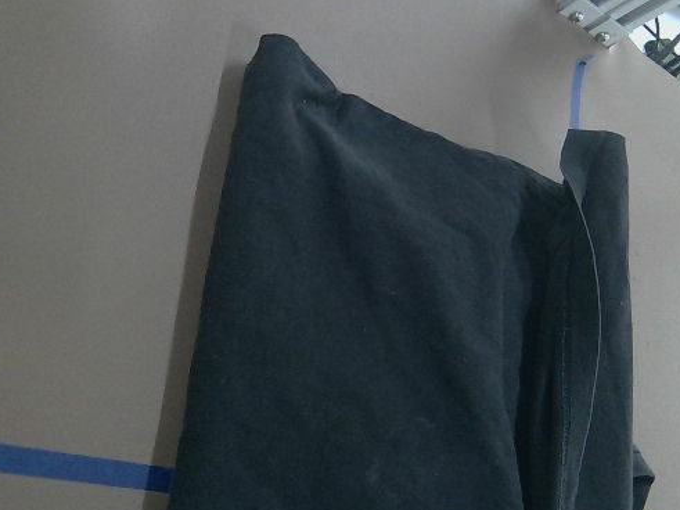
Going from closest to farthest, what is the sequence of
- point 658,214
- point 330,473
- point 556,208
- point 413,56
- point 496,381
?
point 330,473 < point 496,381 < point 413,56 < point 556,208 < point 658,214

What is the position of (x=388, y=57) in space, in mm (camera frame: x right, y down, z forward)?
(30, -120, 396)

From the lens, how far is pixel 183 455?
270mm

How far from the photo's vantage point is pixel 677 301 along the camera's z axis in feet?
1.658

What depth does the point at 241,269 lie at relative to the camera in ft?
0.990

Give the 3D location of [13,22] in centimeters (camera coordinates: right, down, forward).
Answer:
(-13.8, -9.8, 27.9)

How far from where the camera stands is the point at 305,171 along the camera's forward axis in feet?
1.073

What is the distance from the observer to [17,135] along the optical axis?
27.0 cm

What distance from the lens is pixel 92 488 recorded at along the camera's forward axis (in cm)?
25.3

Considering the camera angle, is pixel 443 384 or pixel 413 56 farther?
pixel 413 56

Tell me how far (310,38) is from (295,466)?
0.231m

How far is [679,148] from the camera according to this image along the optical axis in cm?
56.2

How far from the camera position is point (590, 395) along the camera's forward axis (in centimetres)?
38.7

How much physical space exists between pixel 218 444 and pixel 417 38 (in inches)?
10.94

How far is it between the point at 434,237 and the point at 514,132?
122 mm

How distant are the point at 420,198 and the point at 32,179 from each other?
0.674 ft

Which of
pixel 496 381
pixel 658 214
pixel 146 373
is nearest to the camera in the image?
pixel 146 373

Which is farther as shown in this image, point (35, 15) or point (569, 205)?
point (569, 205)

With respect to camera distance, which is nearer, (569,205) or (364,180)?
(364,180)

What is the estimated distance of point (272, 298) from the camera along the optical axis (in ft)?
1.016

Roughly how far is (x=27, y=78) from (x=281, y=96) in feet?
0.370

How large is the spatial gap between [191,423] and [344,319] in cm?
9.8

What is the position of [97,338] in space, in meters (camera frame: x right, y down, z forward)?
(-0.100, 0.035, 0.268)
